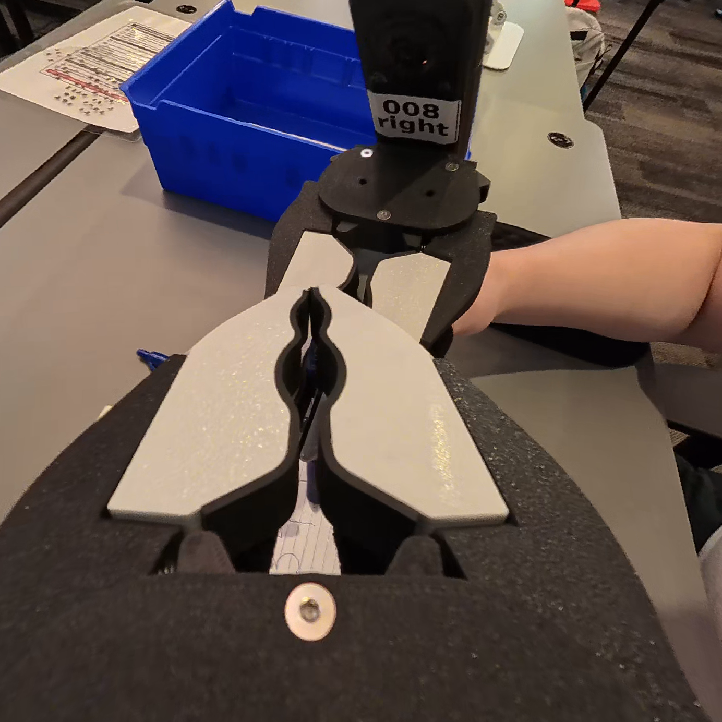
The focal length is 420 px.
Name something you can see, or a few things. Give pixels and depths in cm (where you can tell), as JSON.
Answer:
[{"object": "pen", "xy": [152, 358]}, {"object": "printed sheet", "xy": [85, 71], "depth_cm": 44.9}]

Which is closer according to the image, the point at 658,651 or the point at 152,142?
the point at 658,651

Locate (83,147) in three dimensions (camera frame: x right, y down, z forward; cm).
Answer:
(-29.2, -22.4, 38.9)

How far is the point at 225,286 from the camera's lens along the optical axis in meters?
0.342

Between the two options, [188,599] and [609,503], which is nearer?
[188,599]

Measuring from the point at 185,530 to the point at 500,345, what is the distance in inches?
13.56

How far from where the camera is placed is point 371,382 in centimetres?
9.1

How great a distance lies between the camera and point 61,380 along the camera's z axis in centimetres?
27.5

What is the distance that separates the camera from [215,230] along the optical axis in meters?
0.370

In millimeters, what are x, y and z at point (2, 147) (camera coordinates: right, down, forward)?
(-362, -215, 364)

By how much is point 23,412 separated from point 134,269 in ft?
0.446

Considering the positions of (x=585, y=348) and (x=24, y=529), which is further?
(x=585, y=348)

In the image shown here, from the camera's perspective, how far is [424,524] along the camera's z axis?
6.8cm

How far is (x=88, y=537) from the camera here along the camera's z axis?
0.059 meters

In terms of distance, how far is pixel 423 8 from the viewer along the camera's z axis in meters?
0.123

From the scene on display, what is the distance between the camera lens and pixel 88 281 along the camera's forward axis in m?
0.315

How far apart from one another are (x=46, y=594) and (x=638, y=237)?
0.384m

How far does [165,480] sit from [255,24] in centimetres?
52.1
